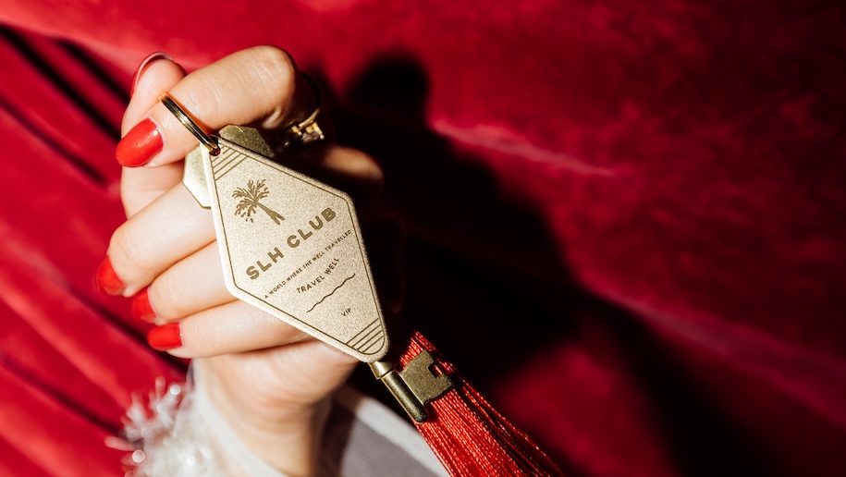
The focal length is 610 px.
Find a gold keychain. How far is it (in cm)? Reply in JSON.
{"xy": [298, 250], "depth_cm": 15.6}
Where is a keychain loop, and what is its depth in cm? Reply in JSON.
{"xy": [190, 124], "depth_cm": 15.6}
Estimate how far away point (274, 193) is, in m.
0.16
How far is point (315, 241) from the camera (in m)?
0.16
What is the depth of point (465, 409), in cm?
16.4
